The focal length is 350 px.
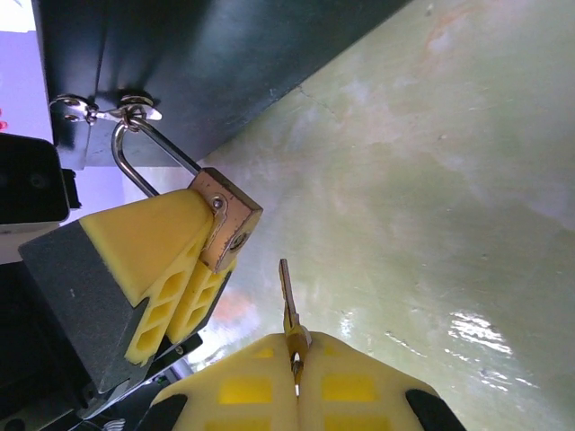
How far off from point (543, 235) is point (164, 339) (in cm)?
13.6

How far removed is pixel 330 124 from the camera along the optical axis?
5.35 inches

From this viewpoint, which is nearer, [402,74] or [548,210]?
[548,210]

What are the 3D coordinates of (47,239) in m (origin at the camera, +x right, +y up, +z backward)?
(-0.081, -0.008, -0.116)

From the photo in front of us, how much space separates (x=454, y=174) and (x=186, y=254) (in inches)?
3.34

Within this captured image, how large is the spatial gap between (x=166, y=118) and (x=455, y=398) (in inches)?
6.06

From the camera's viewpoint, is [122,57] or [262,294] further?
[262,294]

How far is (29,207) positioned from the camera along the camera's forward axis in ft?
0.517

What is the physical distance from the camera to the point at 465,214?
94 mm

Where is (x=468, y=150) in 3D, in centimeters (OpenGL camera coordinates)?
(4.7, 1.7, -9.1)

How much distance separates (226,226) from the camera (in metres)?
0.119

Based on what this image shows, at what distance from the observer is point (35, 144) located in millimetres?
166

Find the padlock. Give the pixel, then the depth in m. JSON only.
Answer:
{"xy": [226, 218], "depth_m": 0.119}

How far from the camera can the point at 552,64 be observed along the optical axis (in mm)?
74

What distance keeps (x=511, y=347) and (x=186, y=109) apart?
14.5cm

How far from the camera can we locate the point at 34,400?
0.397 ft

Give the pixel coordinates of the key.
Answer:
(287,298)

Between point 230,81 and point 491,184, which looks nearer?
point 491,184

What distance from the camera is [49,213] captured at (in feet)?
0.546
